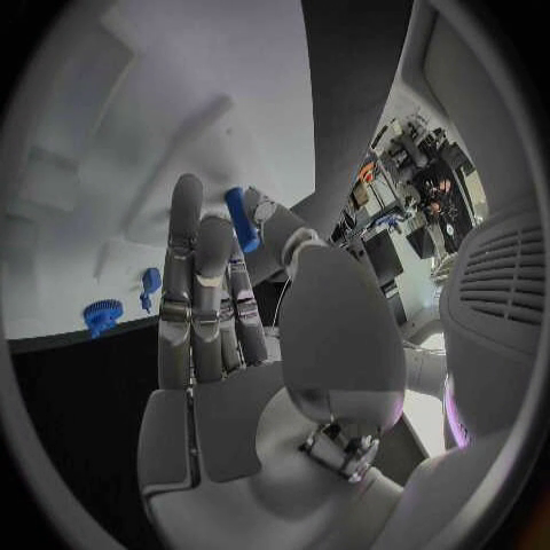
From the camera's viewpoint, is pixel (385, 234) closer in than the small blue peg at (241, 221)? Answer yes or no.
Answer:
no
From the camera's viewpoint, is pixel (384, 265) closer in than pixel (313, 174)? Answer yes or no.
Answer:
no
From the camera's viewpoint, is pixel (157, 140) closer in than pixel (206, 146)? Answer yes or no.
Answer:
yes
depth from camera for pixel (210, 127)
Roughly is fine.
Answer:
0.07 metres
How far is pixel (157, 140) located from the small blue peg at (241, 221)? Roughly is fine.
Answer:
0.07 metres
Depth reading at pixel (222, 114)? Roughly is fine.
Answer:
0.07 metres
